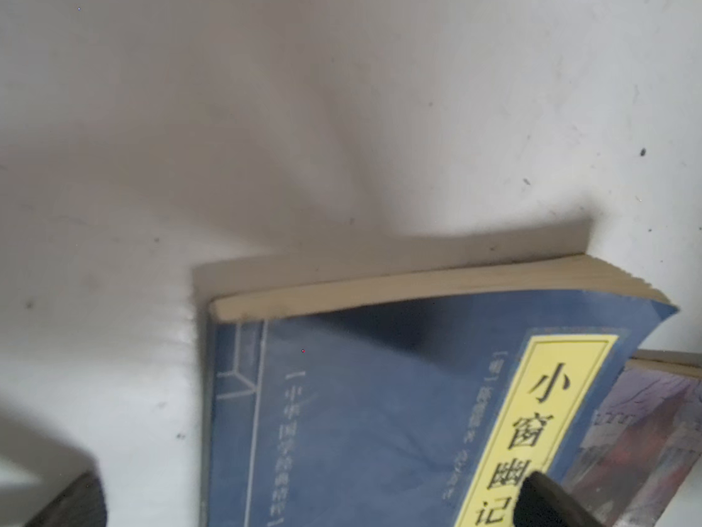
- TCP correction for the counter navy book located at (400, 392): right by 2.5 centimeters and up by 0.8 centimeters
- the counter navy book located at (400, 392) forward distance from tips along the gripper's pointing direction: 2.1 centimeters
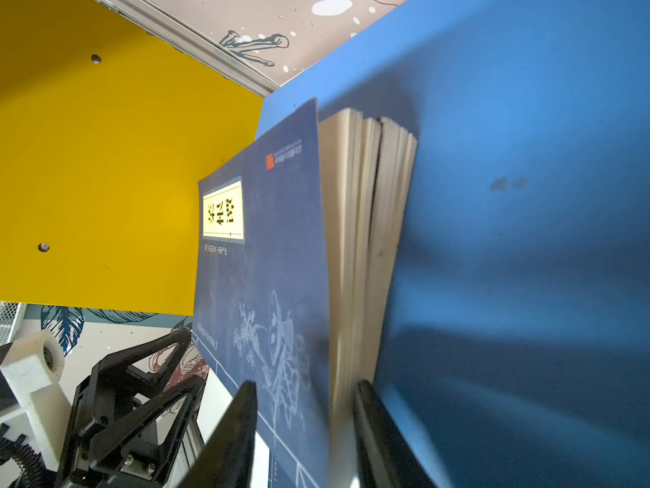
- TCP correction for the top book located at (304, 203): right by 0.1 centimeters and up by 5.1 centimeters
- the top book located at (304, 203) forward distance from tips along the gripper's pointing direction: 3.4 centimeters
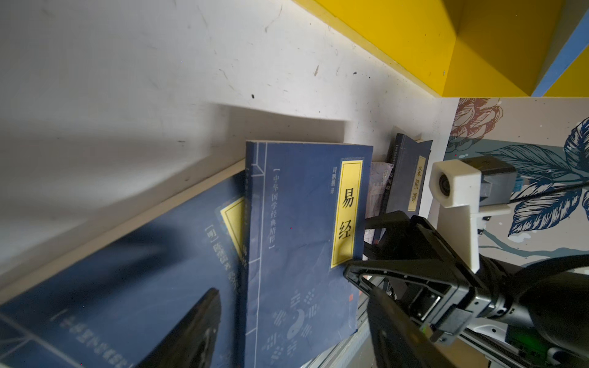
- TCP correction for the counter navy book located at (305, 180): right by 1.0 centimeters and up by 2.2 centimeters
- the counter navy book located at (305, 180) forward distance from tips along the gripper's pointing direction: 6.7 centimeters
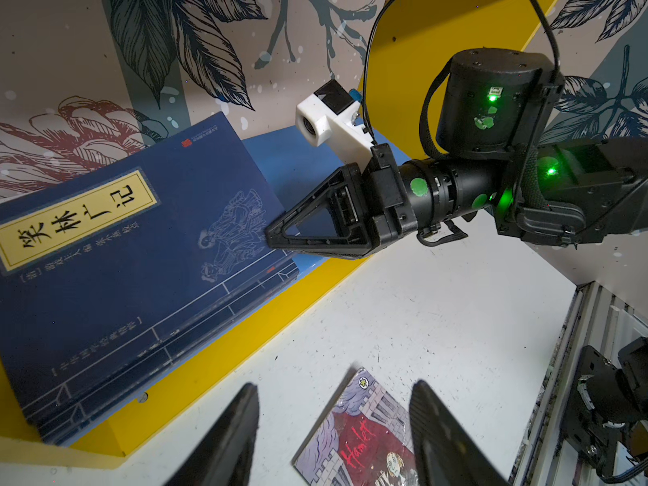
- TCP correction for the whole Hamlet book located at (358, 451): right by 3.1 centimeters and down by 26.5 centimeters
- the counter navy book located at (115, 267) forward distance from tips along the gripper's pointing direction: 10.1 centimeters
